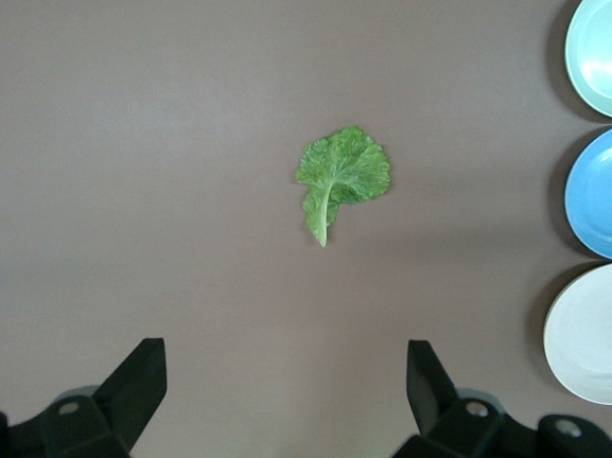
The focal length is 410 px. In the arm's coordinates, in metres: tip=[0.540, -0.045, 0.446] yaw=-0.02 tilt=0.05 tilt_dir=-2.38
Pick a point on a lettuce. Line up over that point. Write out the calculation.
Lettuce: at (345, 169)
Spot straight below the gripper: (315, 214)
Offset right in the picture ≈ 0.043 m
Offset up in the picture ≈ 0.064 m
Picture right, in the arm's axes = (cos(yaw), sin(yaw)) = (cos(-0.02), sin(-0.02)) = (1.000, -0.020)
Picture up, in the arm's axes = (-sin(yaw), cos(yaw)) = (0.020, 1.000)
Move = offset right × picture right + offset up × picture up = 0.043 × (1.000, -0.020) + 0.064 × (0.020, 1.000) = (0.044, 0.063) m
Goal = tip + move = (0.540, -0.045) + (0.044, 0.063) = (0.584, 0.018) m
Length of the move = √(0.044² + 0.063²) = 0.077 m
Lined up before moving (within 0.02 m)? 0.077 ≥ 0.02, so no
